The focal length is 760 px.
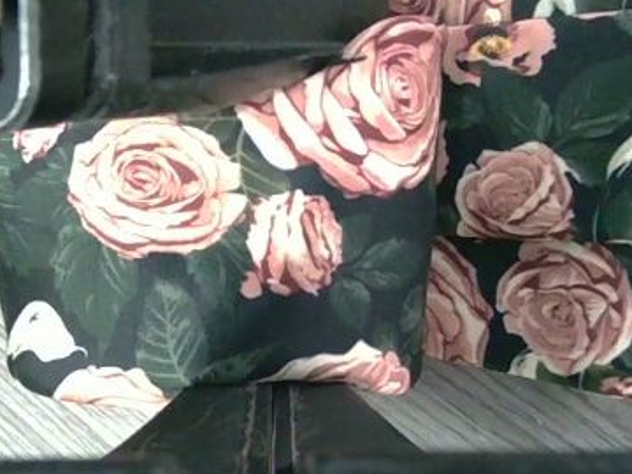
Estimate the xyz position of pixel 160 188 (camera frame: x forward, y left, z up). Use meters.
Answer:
(0.102, 0.021, 0.007)

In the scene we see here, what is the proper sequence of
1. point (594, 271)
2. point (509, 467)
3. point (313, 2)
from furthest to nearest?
point (594, 271)
point (313, 2)
point (509, 467)

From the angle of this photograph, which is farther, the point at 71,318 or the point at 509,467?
the point at 71,318

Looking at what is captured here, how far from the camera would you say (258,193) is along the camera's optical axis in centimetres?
10.1

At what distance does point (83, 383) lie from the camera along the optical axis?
0.111 m

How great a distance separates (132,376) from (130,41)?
6.3 cm

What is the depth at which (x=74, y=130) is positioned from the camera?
0.104 metres

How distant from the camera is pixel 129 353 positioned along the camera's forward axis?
4.23 inches

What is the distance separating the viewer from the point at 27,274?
11.1 cm

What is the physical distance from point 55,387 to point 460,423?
0.072 m

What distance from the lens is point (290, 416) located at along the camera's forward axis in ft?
0.304

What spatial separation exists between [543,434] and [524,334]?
20 millimetres

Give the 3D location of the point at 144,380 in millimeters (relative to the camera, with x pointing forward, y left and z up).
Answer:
(107, 24, -20)

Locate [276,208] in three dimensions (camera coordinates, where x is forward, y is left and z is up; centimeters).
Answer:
(10.1, 0.5, 0.4)

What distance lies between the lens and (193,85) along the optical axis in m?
0.070

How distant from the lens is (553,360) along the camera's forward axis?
0.124 metres

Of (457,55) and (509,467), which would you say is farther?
(457,55)

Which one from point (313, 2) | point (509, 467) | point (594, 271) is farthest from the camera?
point (594, 271)

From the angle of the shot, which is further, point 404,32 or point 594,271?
point 594,271

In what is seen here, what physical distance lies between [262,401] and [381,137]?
37 millimetres

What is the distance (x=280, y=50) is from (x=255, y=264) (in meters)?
0.029

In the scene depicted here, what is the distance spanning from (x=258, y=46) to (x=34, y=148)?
0.041 m

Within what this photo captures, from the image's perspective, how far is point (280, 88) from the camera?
0.319 ft
